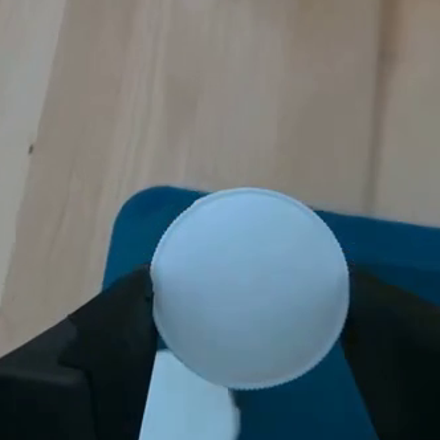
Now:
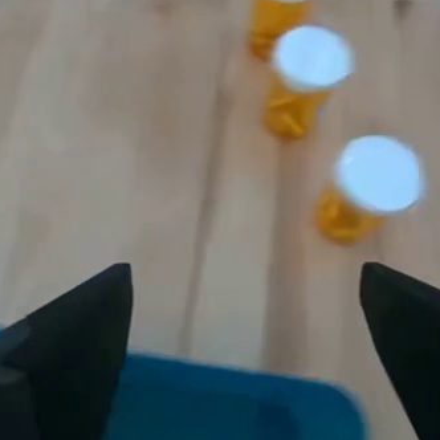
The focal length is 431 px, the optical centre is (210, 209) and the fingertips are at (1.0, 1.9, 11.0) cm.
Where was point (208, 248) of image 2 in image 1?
[391, 102]
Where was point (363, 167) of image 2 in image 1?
out of view
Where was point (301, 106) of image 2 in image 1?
out of view
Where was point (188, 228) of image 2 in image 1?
[364, 81]
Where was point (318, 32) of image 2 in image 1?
out of view
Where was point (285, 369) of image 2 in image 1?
out of view
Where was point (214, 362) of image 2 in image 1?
[407, 220]
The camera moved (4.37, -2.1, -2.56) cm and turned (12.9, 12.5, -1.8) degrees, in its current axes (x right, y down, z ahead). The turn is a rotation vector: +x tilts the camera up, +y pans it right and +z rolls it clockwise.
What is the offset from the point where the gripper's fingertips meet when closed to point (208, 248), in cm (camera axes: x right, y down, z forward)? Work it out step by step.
Same point in image 1: (391, 102)
Lens distortion: small
Without the rotation = (391, 102) rotated by (-12.9, -12.5, 1.8) degrees = (286, 209)
Shift in x = 286 - 208 = 78 px
Pixels from centre = 286 - 210 = 76 px
Depth = (focal length * move right - pixels from centre * move ahead) / shift = (431 * 4.37 - 76 * (-2.56)) / 78 = (1883.47 - (-194.56)) / 78 = 2078.03 / 78 = 26.6 cm
Right of the camera = (x - centre x) * depth / focal length = (208 - 210) * 26.6 / 431 = -0.1 cm
Down from the camera = (y - centre y) * depth / focal length = (248 - 209) * 26.6 / 431 = 2.4 cm
Offset = (right, down, depth) - fingertips = (-0.1, 2.4, 26.6) - (1.0, 1.9, 11.0) = (-1.1, 0.5, 15.6) cm
Would the fingertips close on that exact spot? no
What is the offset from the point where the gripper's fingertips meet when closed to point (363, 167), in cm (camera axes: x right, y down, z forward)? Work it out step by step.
Same point in image 1: out of view, so can't triangulate
Depth by eye ~ 22.6 cm
Right of the camera = (x - centre x) * depth / focal length = (363 - 210) * 22.6 / 431 = 8.0 cm
Down from the camera = (y - centre y) * depth / focal length = (167 - 209) * 22.6 / 431 = -2.2 cm
Offset = (right, down, depth) - fingertips = (8.0, -2.2, 22.6) - (1.0, 1.9, 11.0) = (7.0, -4.1, 11.6) cm
Would the fingertips close on that exact spot? no
